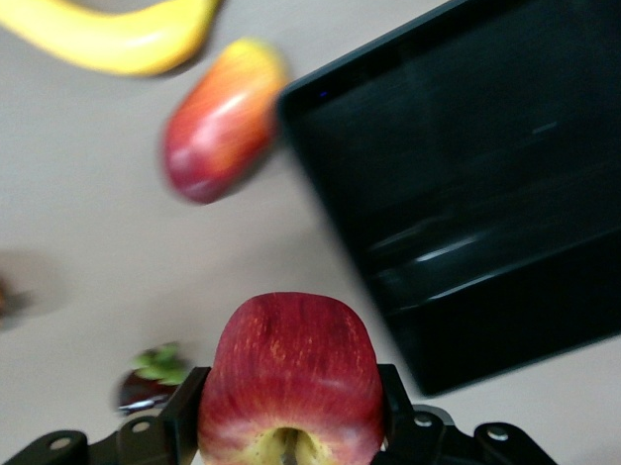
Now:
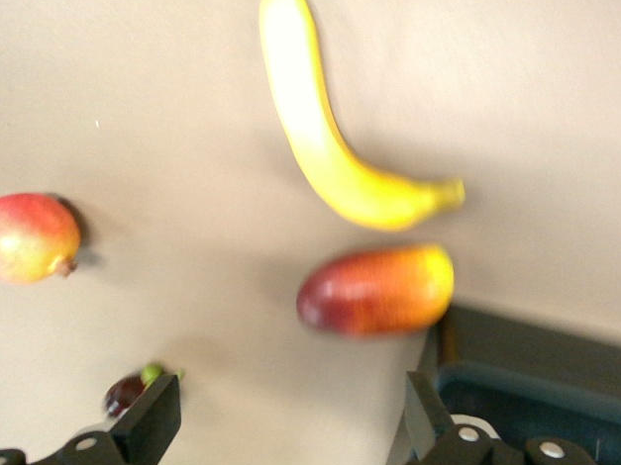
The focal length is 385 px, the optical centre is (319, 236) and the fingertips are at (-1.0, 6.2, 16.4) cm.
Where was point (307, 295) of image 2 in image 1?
[174, 172]
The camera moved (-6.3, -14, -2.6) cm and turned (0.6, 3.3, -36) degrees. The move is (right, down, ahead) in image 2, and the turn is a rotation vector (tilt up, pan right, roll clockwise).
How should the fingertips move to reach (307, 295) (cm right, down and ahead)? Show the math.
Match in image 1: (174, 172)
Lens distortion: small
Corrected for the turn = (174, 172) rotated by (-0.6, -3.3, 36) degrees = (216, 94)
Parallax in y = 94 - 295 = -201 px
Pixels from centre = 94 - 236 = -142 px
Depth = (focal length × move down - pixels from centre × move ahead) / parallax = (385 × (-14) - (-142) × (-2.6)) / (-201) = (-5390 - 369.2) / (-201) = -5759.2 / (-201) = 28.7 cm
Right of the camera = (x - centre x) × depth / focal length = (307 - 319) × 28.7 / 385 = -0.9 cm
Down from the camera = (y - centre y) × depth / focal length = (295 - 236) × 28.7 / 385 = 4.4 cm
Offset = (right, down, depth) - fingertips = (-0.9, 4.4, 28.7) - (-1.0, 6.2, 16.4) = (0.1, -1.8, 12.3) cm
Would the fingertips close on that exact spot? no
